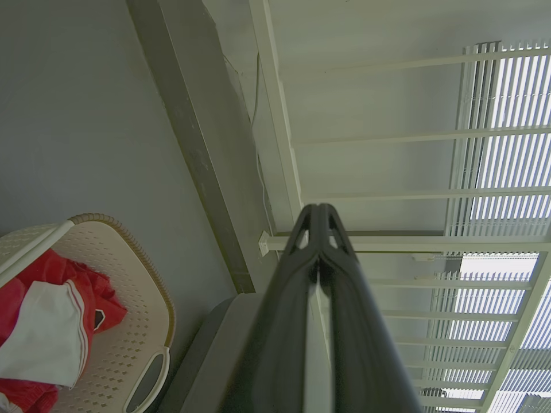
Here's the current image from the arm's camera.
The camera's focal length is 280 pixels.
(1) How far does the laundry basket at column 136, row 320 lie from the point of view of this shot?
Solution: ~0.519 m.
